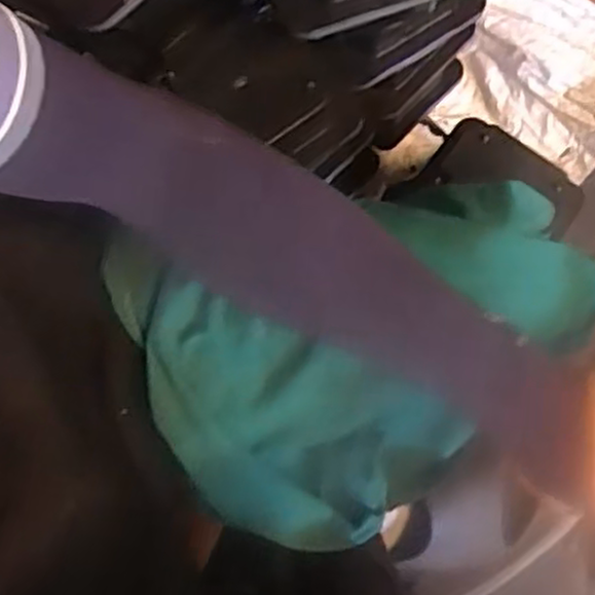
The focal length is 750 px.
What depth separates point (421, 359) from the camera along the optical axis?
1.379ft

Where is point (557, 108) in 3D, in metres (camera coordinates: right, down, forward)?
(0.305, -0.221, 0.835)

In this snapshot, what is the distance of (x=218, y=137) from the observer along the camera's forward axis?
38.3 cm

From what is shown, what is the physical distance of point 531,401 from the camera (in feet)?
1.340

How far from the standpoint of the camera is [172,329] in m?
0.462

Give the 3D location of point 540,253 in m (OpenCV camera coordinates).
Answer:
(0.147, -0.027, 0.440)

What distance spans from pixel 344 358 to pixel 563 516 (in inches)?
17.64

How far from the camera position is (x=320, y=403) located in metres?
0.512

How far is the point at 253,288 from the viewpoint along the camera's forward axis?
1.358 ft

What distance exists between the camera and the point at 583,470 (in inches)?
15.72

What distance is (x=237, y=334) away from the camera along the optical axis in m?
0.470

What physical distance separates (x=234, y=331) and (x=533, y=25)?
58.1 cm

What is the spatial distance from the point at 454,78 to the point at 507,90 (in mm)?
67

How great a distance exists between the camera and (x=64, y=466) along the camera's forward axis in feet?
1.648

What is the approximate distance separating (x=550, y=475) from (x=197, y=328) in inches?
8.57

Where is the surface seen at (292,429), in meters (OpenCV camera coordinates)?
(-0.001, 0.087, 0.523)

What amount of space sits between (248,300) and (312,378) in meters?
0.100
